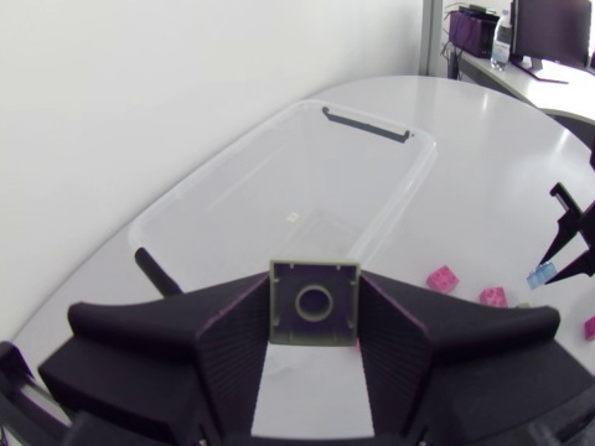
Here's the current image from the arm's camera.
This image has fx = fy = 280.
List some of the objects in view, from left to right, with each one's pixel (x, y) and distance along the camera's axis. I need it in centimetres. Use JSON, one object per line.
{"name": "clear plastic bin", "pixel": [314, 180], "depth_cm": 43.2}
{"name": "pink toy block", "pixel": [443, 280], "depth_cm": 32.5}
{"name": "pink toy block", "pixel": [490, 296], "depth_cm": 29.7}
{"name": "clear plastic bottle", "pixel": [501, 47], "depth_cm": 86.9}

